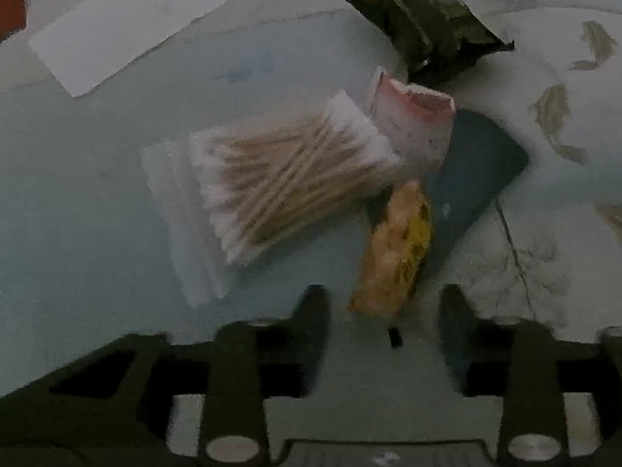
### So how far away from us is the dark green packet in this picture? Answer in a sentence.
It's 9.2 inches away.

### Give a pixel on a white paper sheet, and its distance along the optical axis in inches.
(150,6), 11.9 inches

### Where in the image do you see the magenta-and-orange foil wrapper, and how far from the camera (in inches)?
No magenta-and-orange foil wrapper in view, so I can't say.

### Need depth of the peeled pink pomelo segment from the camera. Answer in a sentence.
I don't see a peeled pink pomelo segment.

